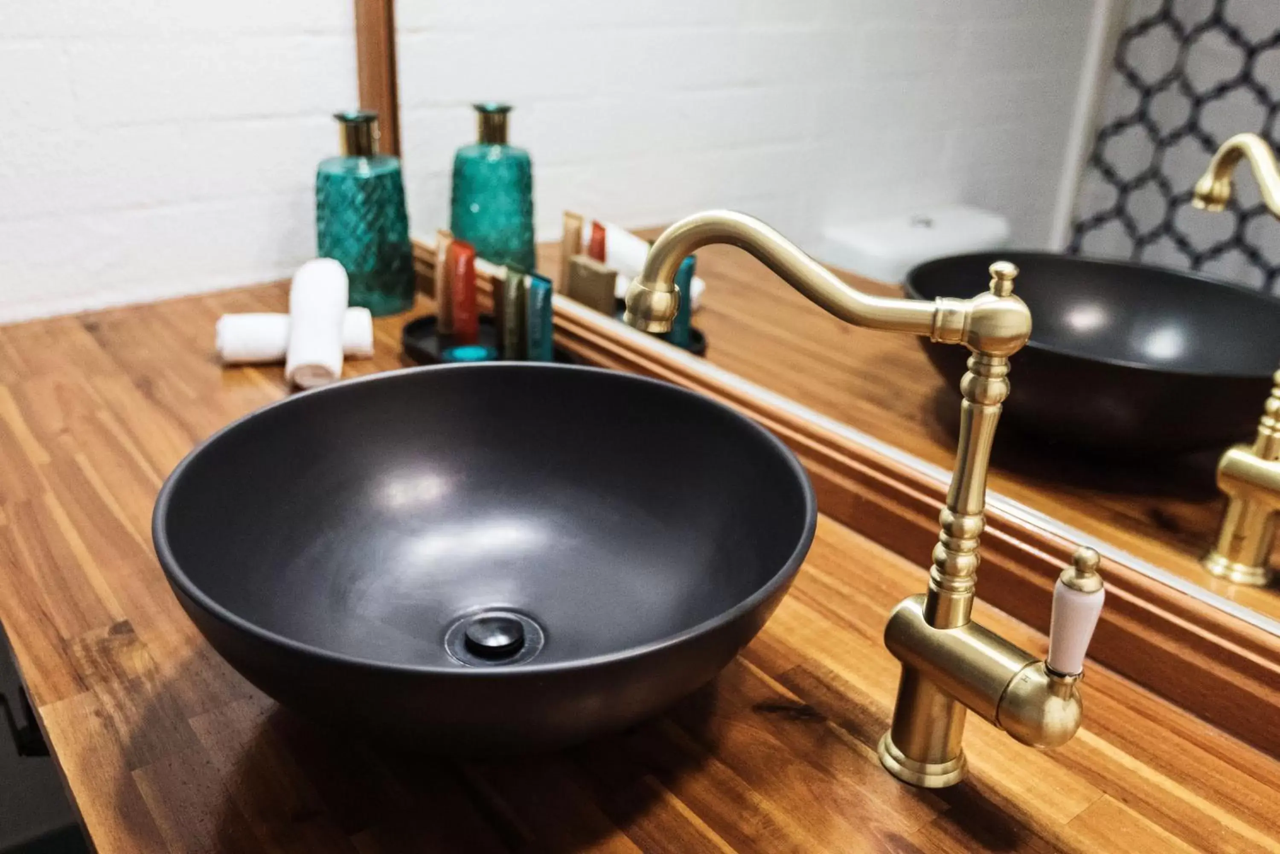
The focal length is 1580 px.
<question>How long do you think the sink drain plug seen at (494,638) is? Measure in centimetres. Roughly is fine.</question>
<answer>6</answer>
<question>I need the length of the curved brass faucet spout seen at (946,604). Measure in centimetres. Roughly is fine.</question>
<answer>32</answer>
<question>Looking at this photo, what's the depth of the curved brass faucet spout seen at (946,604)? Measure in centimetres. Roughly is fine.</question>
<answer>87</answer>
